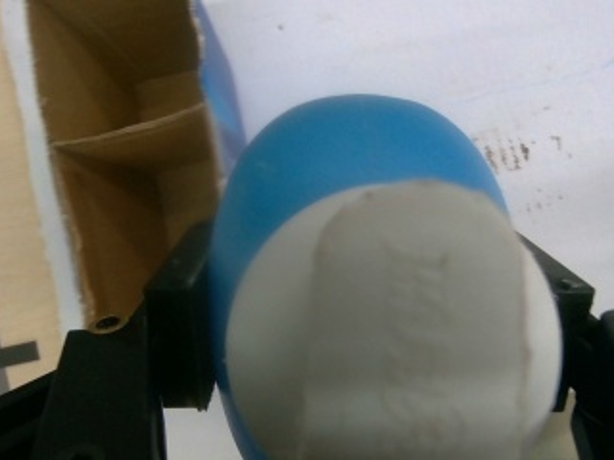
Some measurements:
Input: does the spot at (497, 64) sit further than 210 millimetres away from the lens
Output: Yes
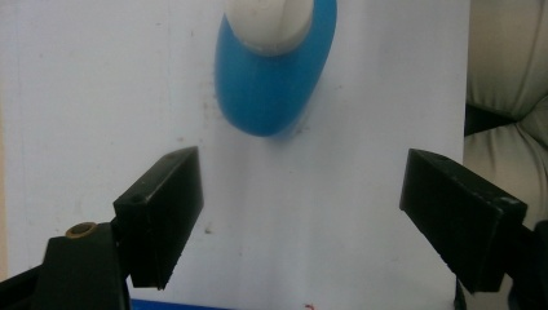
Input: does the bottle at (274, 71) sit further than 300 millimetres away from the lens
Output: No
